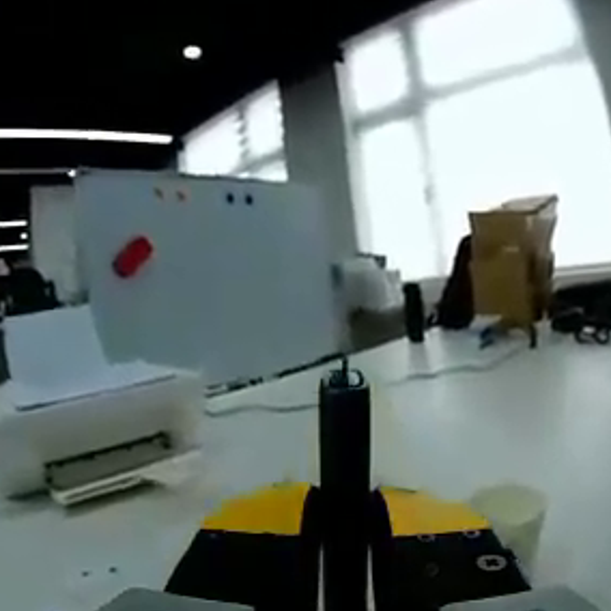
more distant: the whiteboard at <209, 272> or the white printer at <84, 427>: whiteboard
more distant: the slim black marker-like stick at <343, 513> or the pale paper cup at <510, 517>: pale paper cup
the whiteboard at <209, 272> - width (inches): 23.7
